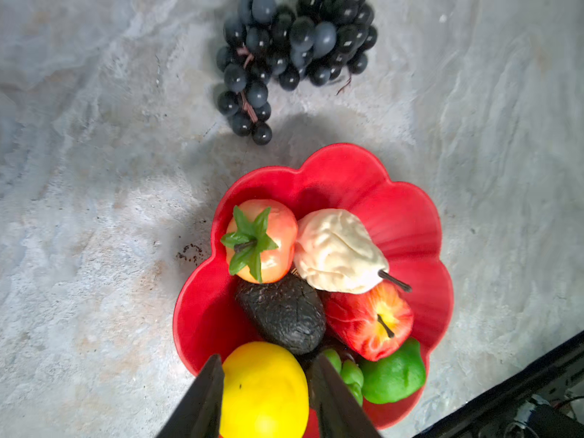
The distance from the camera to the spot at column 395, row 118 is 28.6 centimeters.
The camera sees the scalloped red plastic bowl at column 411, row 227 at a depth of 25.3 centimeters.
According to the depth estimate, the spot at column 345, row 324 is 20.9 centimeters from the camera.
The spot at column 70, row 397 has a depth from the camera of 17.9 centimeters.
